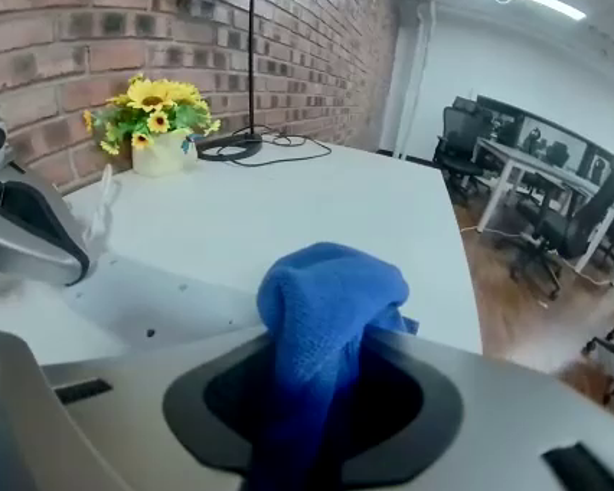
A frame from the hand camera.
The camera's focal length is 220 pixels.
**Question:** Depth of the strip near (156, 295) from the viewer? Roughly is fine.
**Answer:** 0.17m

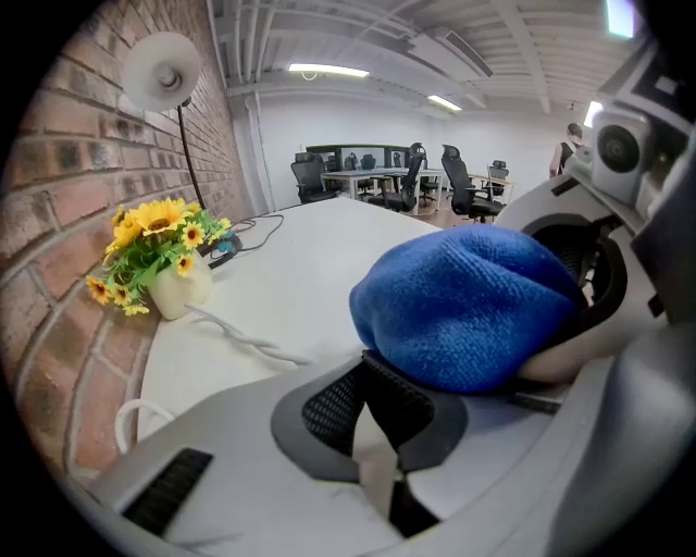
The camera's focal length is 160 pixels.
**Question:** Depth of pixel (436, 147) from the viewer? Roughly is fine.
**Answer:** 3.96m

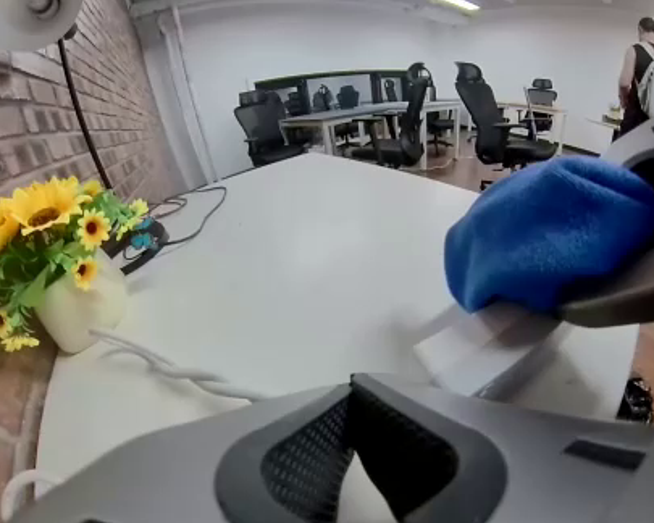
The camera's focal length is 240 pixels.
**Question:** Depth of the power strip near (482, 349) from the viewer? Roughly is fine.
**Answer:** 0.09m

